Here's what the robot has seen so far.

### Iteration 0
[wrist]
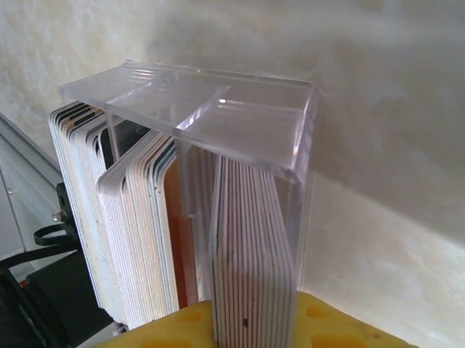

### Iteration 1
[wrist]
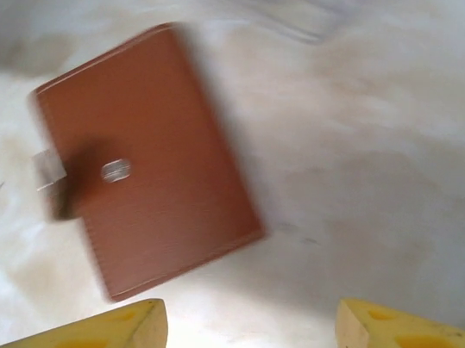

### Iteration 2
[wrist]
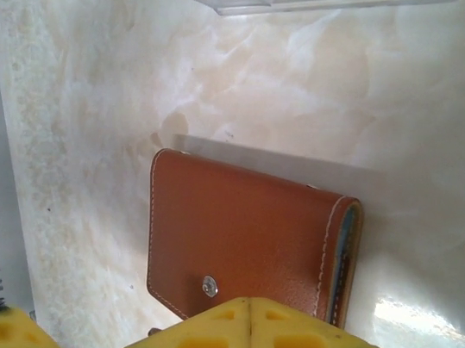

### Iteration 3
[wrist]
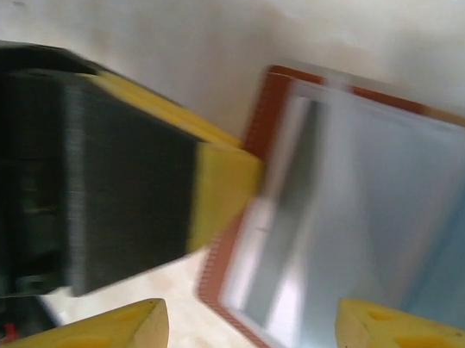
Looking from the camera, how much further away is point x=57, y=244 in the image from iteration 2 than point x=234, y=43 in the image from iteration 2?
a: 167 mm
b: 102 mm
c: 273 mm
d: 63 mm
c
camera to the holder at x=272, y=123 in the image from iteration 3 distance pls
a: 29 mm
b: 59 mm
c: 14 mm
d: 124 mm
d
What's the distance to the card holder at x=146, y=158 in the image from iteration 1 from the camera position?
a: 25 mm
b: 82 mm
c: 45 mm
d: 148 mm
d
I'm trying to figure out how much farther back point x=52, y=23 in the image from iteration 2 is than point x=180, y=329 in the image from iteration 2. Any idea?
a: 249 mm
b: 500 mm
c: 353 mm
a
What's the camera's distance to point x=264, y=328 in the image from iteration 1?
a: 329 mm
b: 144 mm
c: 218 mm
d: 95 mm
b
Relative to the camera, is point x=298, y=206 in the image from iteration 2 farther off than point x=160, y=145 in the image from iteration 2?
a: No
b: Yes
a
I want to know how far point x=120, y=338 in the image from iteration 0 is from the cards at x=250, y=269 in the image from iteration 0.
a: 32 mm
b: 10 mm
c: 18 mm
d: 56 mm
a
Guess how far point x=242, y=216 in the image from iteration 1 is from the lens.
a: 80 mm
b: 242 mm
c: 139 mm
c
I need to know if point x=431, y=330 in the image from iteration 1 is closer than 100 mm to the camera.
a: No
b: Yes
b
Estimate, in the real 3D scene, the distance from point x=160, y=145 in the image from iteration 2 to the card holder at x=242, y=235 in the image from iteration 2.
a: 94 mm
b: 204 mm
a
